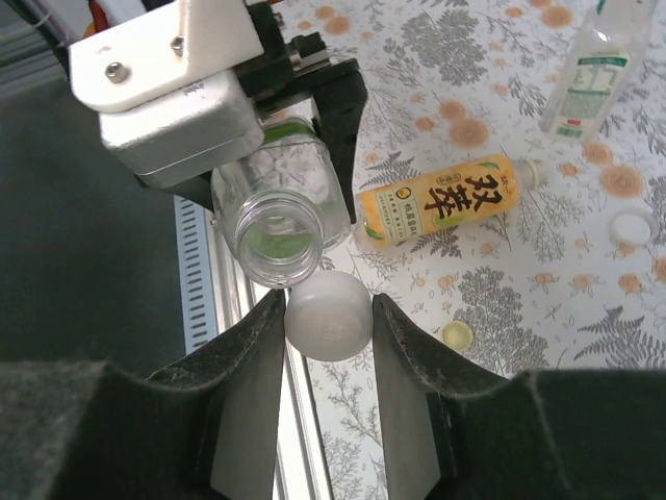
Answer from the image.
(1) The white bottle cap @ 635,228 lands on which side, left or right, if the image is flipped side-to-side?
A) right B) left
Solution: B)
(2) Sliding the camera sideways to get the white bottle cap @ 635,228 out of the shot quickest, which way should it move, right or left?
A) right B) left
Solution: B)
